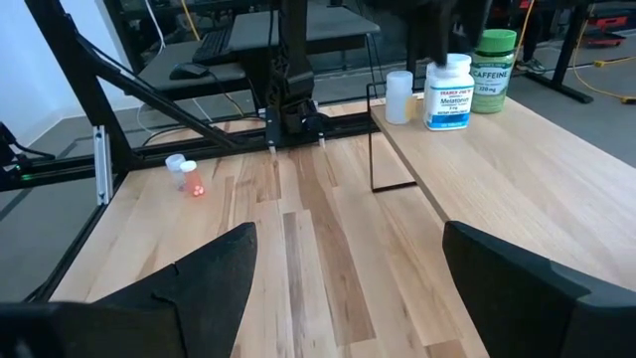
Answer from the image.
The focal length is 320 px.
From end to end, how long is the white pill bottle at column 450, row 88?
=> ~0.08 meters
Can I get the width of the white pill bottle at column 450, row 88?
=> ~0.05 meters
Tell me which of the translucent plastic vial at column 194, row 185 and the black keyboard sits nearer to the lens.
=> the translucent plastic vial
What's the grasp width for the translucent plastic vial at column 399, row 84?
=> ~0.03 meters
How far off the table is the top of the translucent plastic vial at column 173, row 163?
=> ~0.06 meters
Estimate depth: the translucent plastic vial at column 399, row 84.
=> ~0.39 meters
